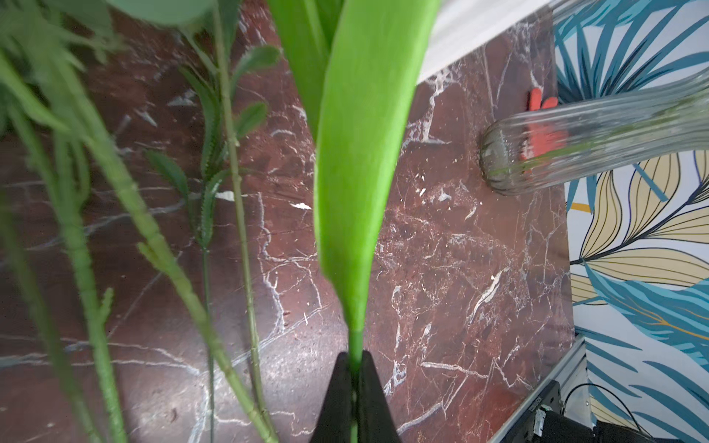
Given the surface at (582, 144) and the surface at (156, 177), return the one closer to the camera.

surface at (156, 177)

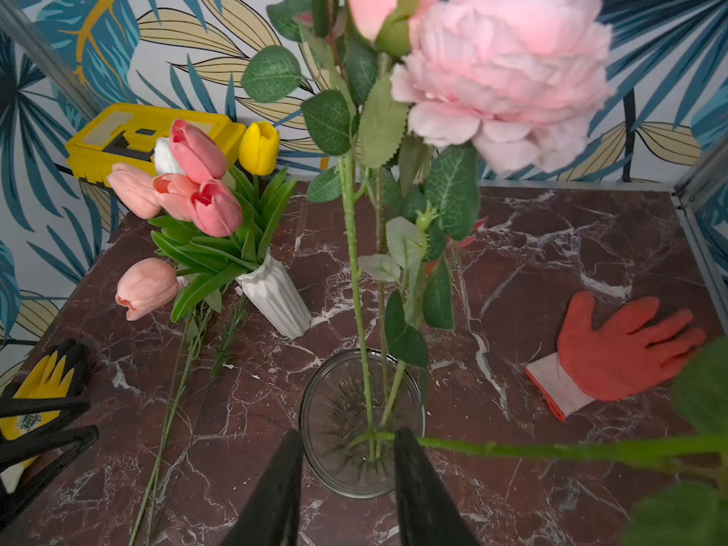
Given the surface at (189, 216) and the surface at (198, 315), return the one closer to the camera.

surface at (189, 216)

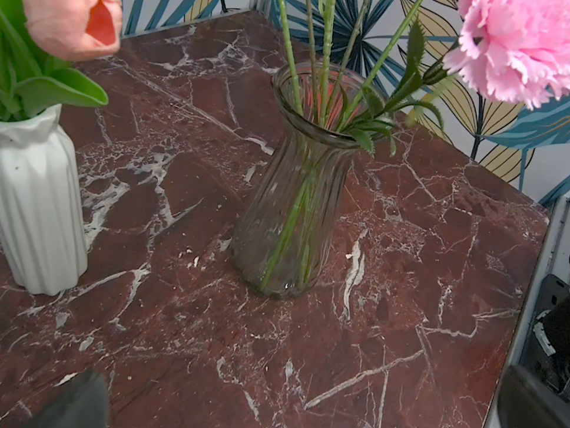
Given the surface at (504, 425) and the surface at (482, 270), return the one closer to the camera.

surface at (504, 425)

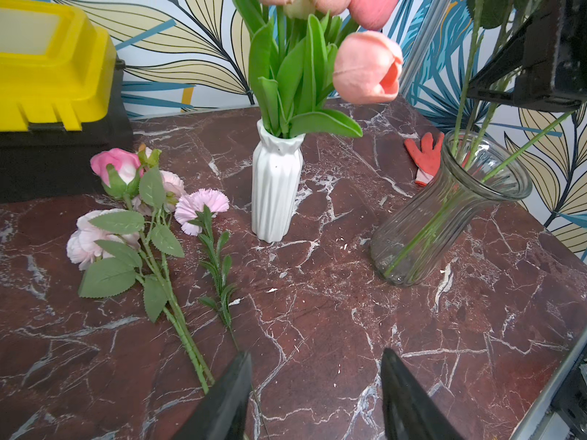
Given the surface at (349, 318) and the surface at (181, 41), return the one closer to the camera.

surface at (349, 318)

